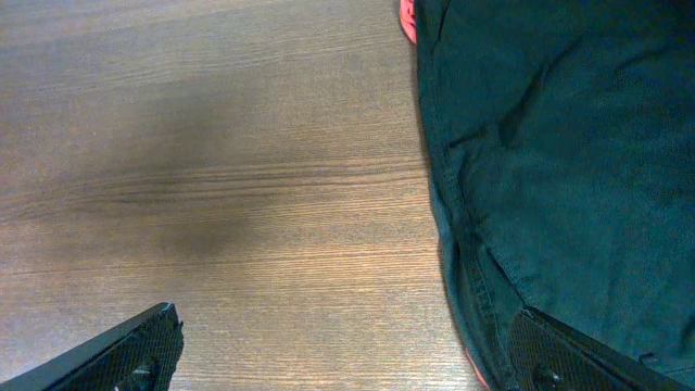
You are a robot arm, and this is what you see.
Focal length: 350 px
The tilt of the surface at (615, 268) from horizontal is 16 deg.
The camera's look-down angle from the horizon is 68 deg.
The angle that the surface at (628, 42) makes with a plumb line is 83 deg.
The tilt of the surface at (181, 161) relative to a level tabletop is 0 deg.
